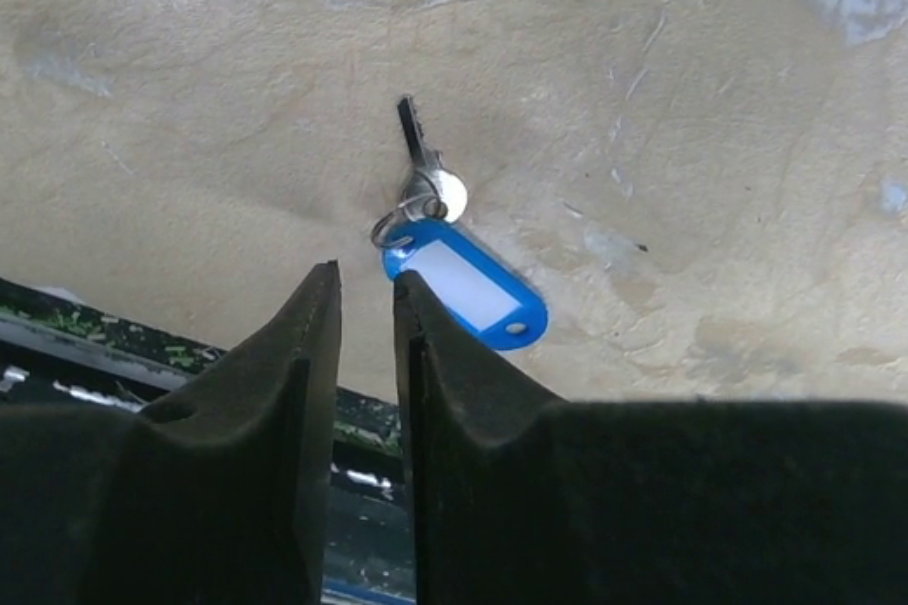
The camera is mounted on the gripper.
Is the blue key on the gripper's right or left side? Tell me briefly. Answer: From what I can see, right.
Find the distance between the blue key and the camera. Answer in a sentence. Answer: It's about 170 millimeters away.
